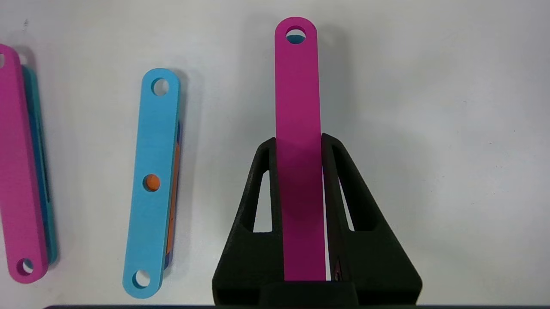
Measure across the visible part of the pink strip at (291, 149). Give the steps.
Real span ~ 2.0 cm
Edge pixels: (276, 150), (320, 148)
Apparent span = sqrt((320 - 276)**2 + (150 - 148)**2) = 44 px
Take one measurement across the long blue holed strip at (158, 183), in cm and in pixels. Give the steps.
Real span ~ 2.1 cm
Edge pixels: (134, 181), (176, 185)
Apparent span = sqrt((176 - 134)**2 + (185 - 181)**2) = 42 px
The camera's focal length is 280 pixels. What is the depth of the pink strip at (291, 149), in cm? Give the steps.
Distance = focal length * real span / apparent span = 280 * 2.0 / 44 = 12.7 cm
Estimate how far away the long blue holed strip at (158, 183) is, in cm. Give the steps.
Distance = focal length * real span / apparent span = 280 * 2.1 / 42 = 14.0 cm
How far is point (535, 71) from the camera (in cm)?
14.5
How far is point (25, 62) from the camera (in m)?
0.160
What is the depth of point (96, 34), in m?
0.158
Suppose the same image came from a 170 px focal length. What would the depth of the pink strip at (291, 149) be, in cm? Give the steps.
Distance = focal length * real span / apparent span = 170 * 2.0 / 44 = 7.7 cm
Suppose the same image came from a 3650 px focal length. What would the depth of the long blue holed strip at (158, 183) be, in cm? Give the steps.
Distance = focal length * real span / apparent span = 3650 * 2.1 / 42 = 182.5 cm
